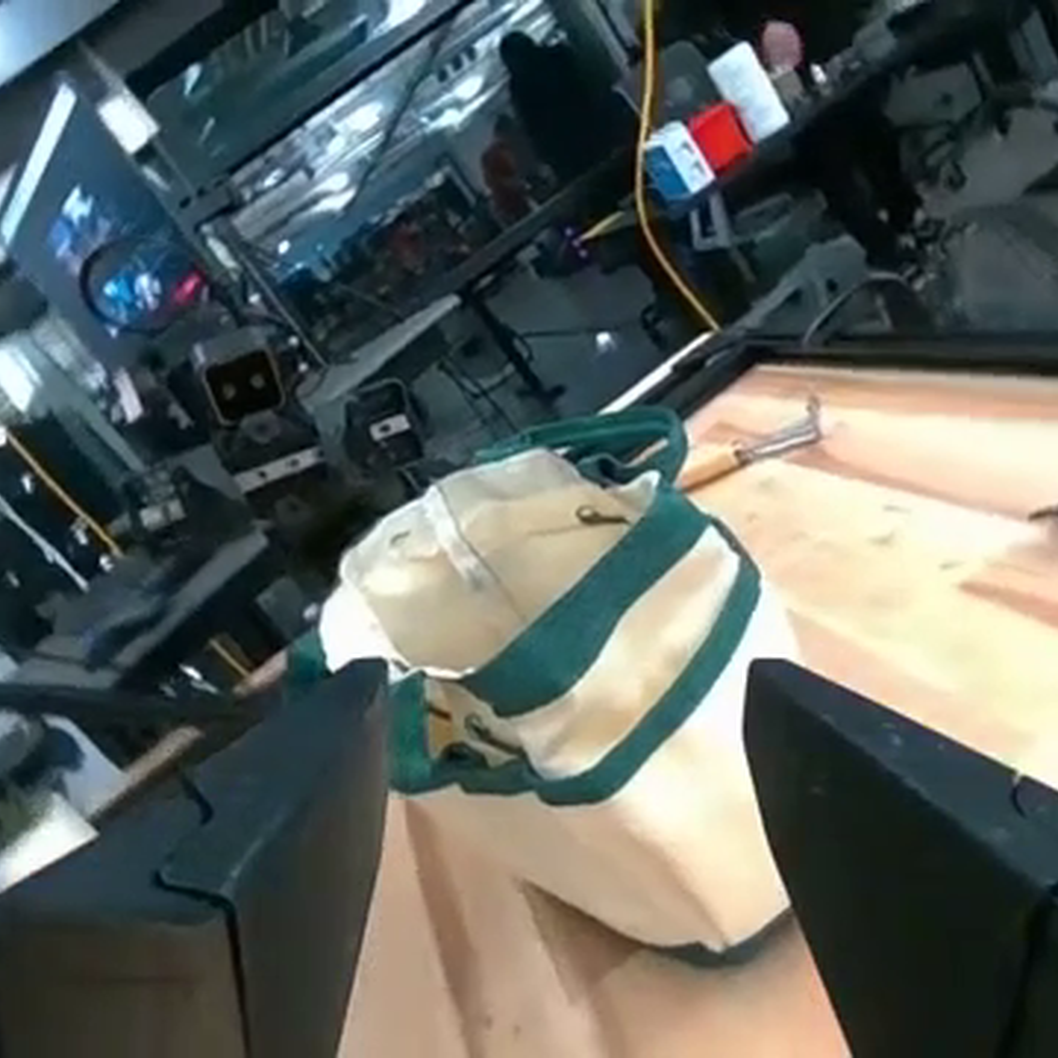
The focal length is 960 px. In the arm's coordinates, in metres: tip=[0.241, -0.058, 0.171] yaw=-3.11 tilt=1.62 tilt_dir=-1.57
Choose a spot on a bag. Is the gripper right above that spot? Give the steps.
Bag: at (548, 692)
Where the gripper would land: below the picture
Error right in the picture ≈ -0.039 m
Error up in the picture ≈ 0.140 m
Picture right, in the arm's axes = (cos(yaw), sin(yaw)) = (cos(-3.11), sin(-3.11)) = (-1.000, -0.032)
Picture up, in the arm's axes = (-sin(yaw), cos(yaw)) = (0.032, -1.000)
Move = error right × picture right + error up × picture up = -0.039 × (-1.000, -0.032) + 0.140 × (0.032, -1.000) = (0.043, -0.139) m
Target = tip + move = (0.241, -0.058) + (0.043, -0.139) = (0.284, -0.197) m
Length of the move = √(0.043² + (-0.139)²) = 0.145 m
Lined up (within 0.02 m)? 0.145 ≥ 0.02, so no
